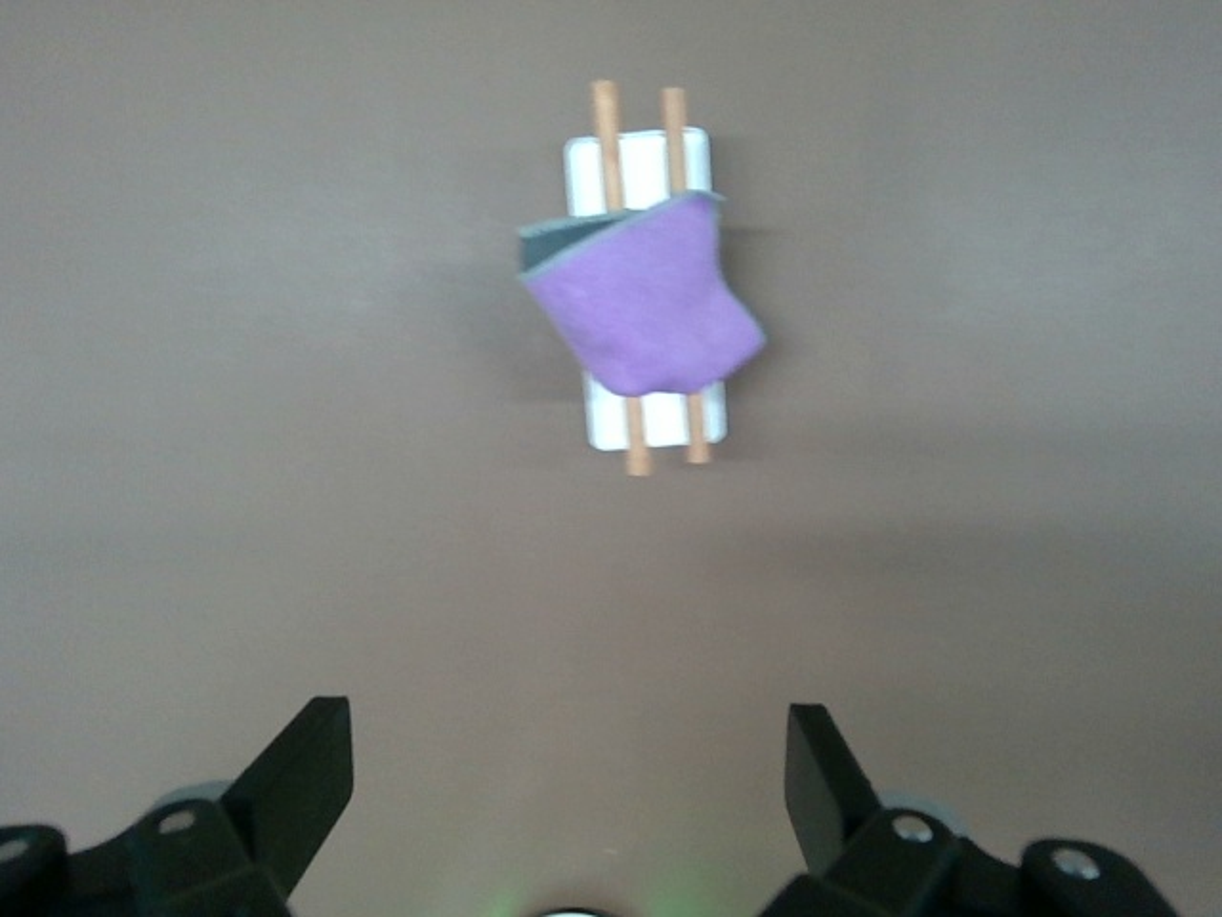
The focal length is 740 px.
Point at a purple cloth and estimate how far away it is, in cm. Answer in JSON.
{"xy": [642, 306], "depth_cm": 45.6}
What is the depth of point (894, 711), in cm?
63.8
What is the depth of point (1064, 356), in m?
0.582
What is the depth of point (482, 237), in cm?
58.5
